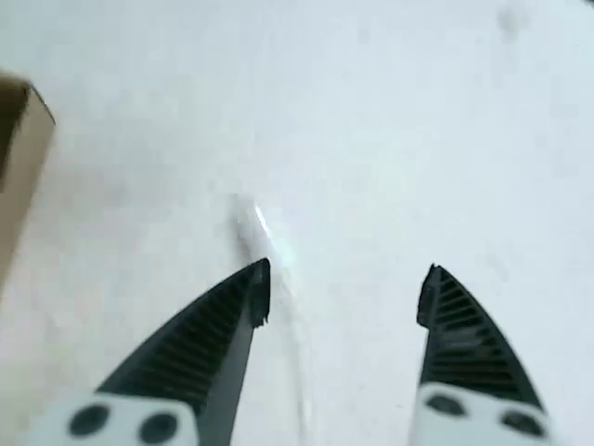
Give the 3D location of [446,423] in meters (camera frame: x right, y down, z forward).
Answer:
(0.025, 0.035, 0.074)

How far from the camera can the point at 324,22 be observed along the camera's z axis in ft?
0.990

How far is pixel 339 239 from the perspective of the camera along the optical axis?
0.265m

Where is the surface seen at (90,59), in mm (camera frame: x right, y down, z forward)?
(-125, -97, 247)

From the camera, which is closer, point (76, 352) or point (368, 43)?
point (76, 352)

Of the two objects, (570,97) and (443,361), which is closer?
(443,361)

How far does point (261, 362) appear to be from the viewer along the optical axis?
9.29 inches

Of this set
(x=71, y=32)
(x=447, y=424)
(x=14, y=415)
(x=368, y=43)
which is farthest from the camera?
(x=368, y=43)

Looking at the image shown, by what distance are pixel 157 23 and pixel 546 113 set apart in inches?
11.94

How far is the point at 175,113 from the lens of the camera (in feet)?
0.834

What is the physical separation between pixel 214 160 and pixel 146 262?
0.072 metres

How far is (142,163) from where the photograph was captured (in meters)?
0.241

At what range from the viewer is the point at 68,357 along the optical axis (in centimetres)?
20.9

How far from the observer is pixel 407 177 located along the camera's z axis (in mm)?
292

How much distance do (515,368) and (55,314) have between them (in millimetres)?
210

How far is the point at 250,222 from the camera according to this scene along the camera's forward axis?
252 mm

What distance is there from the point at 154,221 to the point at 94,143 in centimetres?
5.5

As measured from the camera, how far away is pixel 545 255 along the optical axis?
1.022ft

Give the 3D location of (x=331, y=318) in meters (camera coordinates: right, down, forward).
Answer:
(0.017, 0.057, 0.253)

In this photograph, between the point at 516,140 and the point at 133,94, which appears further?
the point at 516,140

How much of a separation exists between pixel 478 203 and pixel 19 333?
29.2 centimetres

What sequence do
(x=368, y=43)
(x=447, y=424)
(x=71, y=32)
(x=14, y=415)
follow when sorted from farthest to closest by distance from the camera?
(x=368, y=43) → (x=71, y=32) → (x=14, y=415) → (x=447, y=424)

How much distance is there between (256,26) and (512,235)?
23.4 cm
